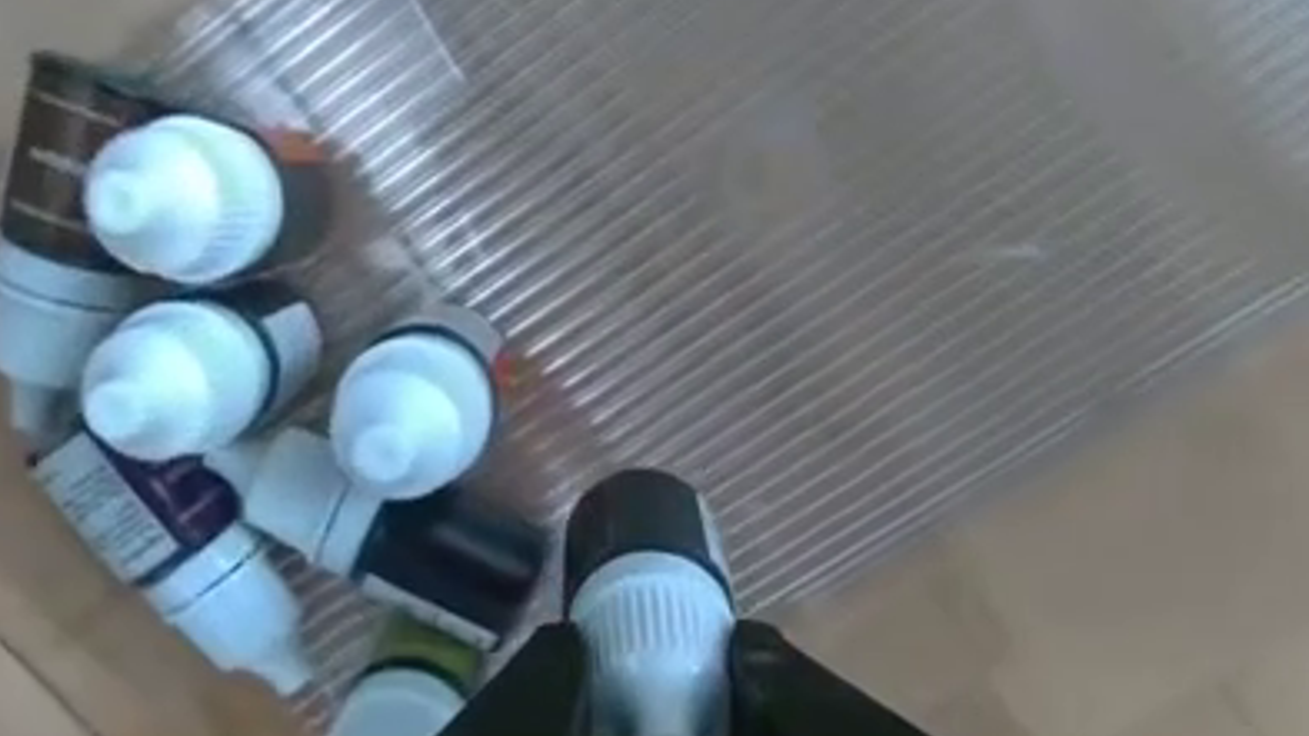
spatial distance the small bottle at [198, 374] to the cap at [184, 191]:
1.9 cm
the small bottle at [198, 374] measured width:
1.7 cm
the cap at [184, 191] span across:
2.0 cm
